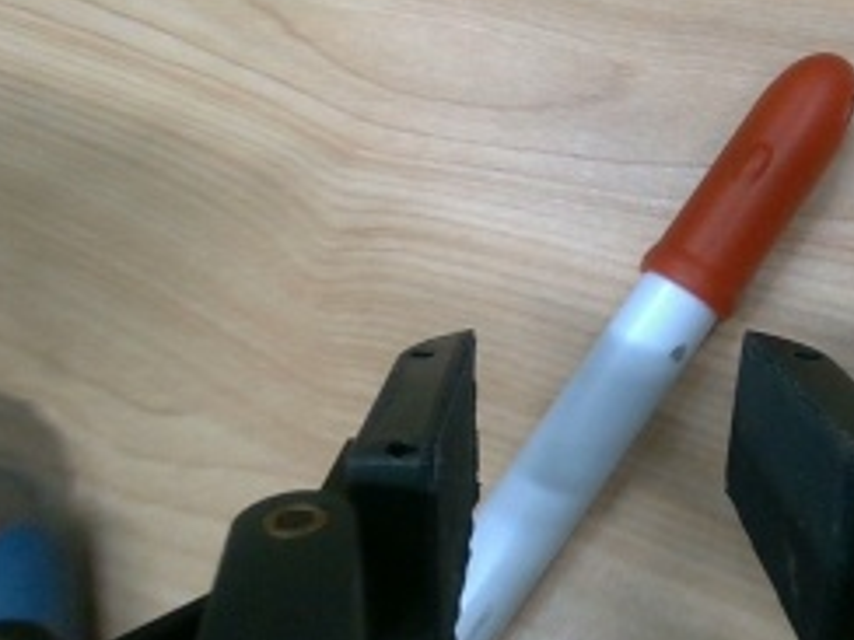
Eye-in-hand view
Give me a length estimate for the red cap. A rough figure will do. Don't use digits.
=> Five centimetres.
